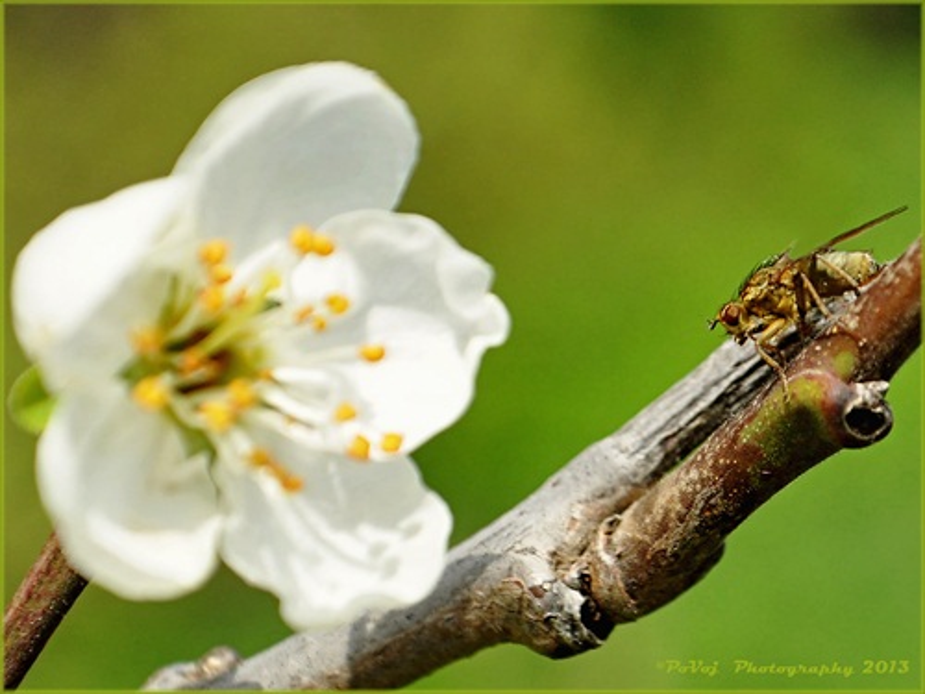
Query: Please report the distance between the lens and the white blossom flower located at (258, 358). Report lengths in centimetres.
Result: 9 cm
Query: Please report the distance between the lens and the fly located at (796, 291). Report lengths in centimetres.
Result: 9 cm
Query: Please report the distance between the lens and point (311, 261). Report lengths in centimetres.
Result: 9 cm
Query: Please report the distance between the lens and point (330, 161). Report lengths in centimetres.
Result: 9 cm
